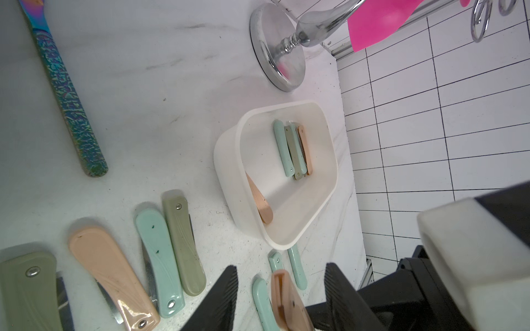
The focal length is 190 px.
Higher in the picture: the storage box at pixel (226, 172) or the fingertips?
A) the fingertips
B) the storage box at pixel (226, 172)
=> B) the storage box at pixel (226, 172)
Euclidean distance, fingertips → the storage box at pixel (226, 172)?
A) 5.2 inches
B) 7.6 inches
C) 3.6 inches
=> A) 5.2 inches
